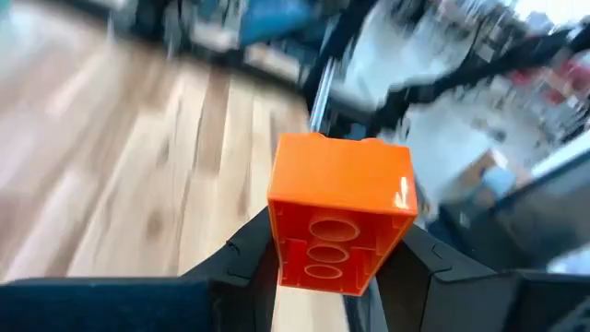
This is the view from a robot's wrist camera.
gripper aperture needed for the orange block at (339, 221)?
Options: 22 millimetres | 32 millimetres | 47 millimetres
32 millimetres
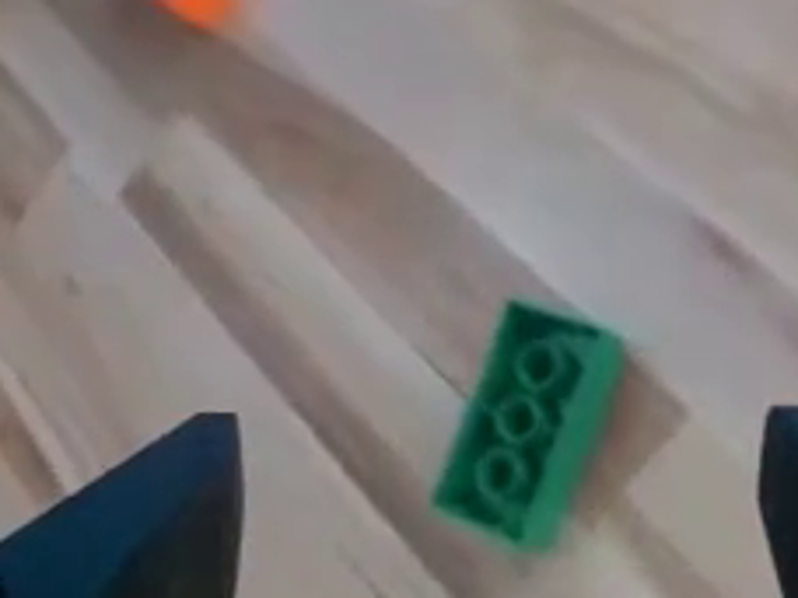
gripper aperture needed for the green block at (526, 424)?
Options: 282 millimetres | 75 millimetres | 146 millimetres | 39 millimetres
39 millimetres
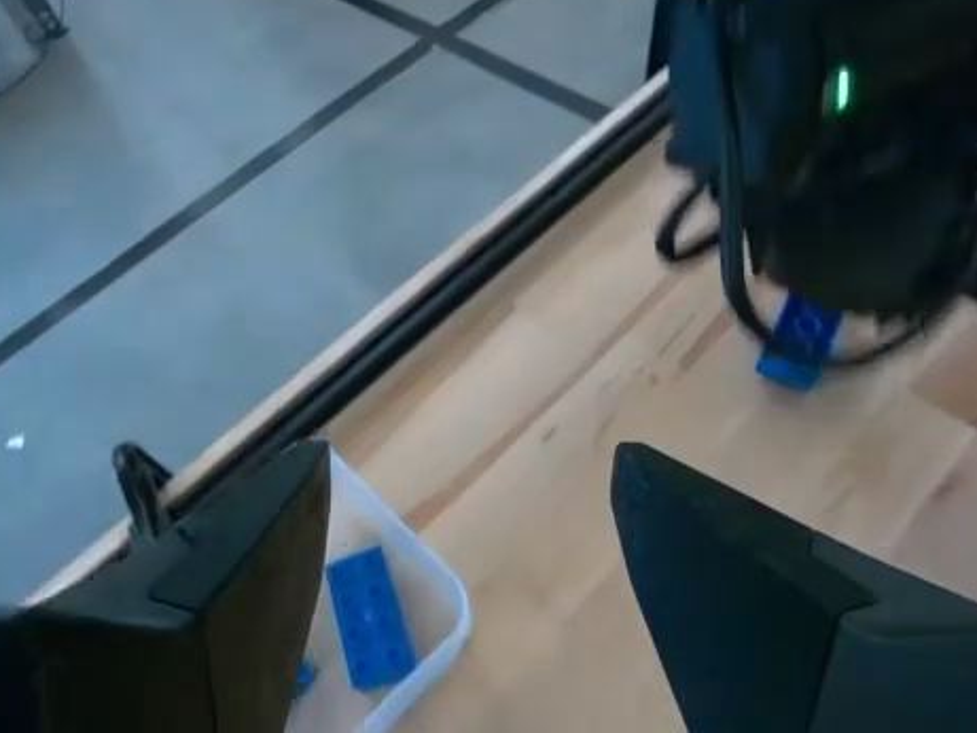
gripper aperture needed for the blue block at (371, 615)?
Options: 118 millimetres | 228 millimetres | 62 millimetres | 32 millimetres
32 millimetres
